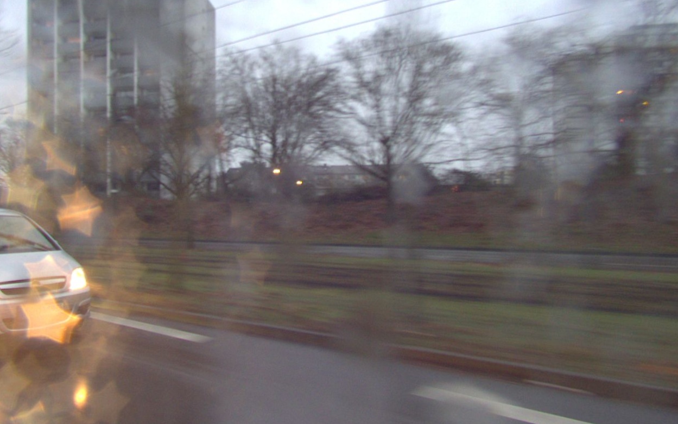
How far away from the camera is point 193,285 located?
10.4m

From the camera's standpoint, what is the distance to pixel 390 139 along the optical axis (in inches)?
1243

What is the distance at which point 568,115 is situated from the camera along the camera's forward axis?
111 feet

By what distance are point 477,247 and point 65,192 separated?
141 ft

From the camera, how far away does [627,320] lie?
7.19 meters

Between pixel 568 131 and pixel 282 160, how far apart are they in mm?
18226

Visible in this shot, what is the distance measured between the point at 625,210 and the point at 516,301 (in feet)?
66.3

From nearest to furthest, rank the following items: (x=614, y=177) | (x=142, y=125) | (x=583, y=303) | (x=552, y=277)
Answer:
(x=583, y=303) → (x=552, y=277) → (x=614, y=177) → (x=142, y=125)

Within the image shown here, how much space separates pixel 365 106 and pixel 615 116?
1275cm

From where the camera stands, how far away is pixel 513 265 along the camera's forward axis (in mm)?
16037

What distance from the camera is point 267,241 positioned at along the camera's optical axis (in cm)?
3137

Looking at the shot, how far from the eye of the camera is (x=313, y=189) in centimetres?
3696

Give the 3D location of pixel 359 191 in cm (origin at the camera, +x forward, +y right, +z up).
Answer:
(3463, 118, 125)

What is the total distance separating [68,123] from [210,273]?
62.6 ft

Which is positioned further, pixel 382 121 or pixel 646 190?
pixel 382 121

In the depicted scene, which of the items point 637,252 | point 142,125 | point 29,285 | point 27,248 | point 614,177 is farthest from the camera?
point 142,125

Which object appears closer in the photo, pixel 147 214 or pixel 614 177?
pixel 614 177

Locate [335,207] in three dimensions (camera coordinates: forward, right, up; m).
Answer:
(34.69, -0.27, 0.31)

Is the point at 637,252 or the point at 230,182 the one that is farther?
the point at 230,182

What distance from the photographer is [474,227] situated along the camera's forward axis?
2775 centimetres

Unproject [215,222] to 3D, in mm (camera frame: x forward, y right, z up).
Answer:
(36414, -8499, -697)

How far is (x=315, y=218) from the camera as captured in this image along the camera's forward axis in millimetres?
33361

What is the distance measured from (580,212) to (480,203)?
4.97 m
